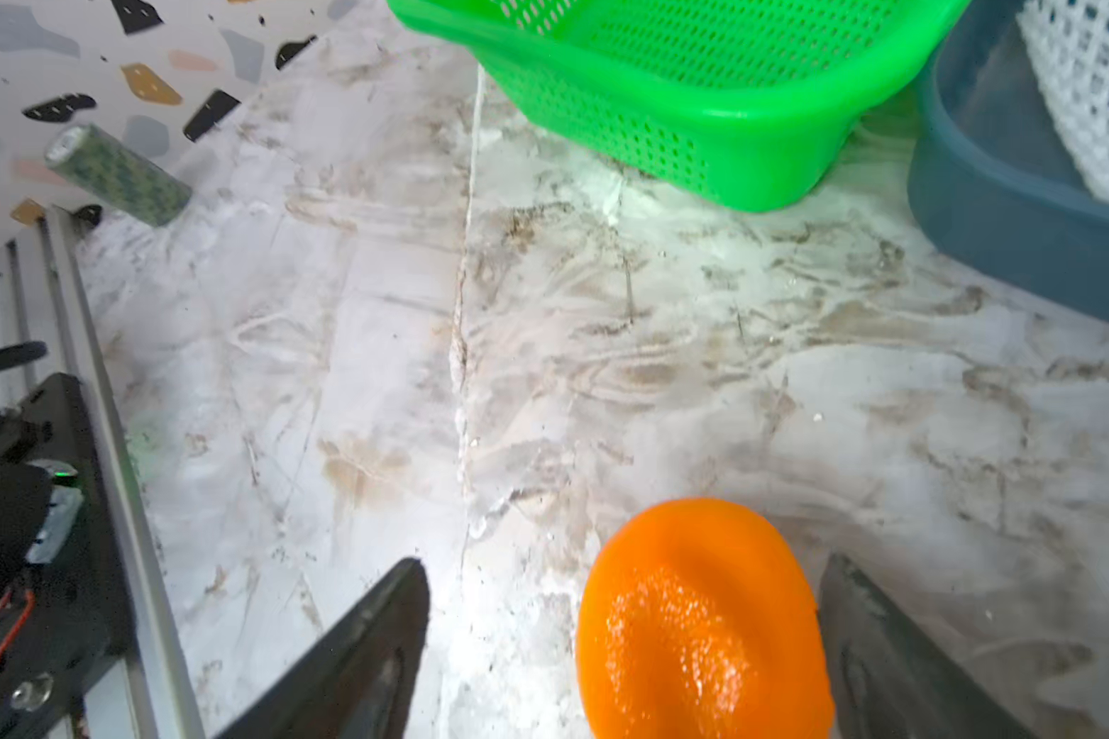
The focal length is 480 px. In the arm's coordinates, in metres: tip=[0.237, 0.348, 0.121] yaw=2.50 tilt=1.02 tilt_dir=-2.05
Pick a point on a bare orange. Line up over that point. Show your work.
Bare orange: at (704, 624)
Spot straight below the gripper: (670, 593)
Offset right in the picture ≈ 0.009 m
Offset up in the picture ≈ -0.007 m
Picture right, in the arm's axes = (cos(yaw), sin(yaw)) = (cos(2.50), sin(2.50)) = (-0.801, 0.598)
Picture up, in the arm's axes = (-sin(yaw), cos(yaw)) = (-0.598, -0.801)
Move = offset right × picture right + offset up × picture up = 0.009 × (-0.801, 0.598) + (-0.007) × (-0.598, -0.801) = (-0.003, 0.011) m
New position = tip + move = (0.237, 0.348) + (-0.003, 0.011) = (0.234, 0.359) m
Length of the move = √((-0.003)² + 0.011²) = 0.011 m
Already lined up (within 0.02 m)? 0.011 < 0.02, so yes
